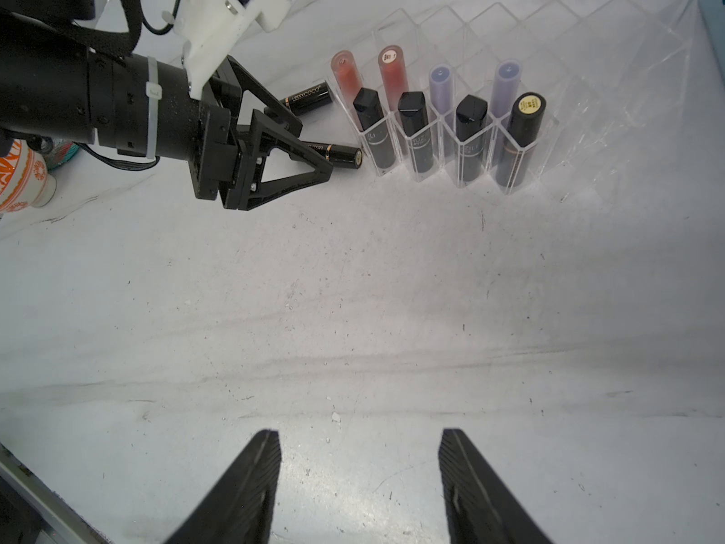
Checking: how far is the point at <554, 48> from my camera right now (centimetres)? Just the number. 29
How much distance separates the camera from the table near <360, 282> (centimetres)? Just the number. 28
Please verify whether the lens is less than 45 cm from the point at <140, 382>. Yes.
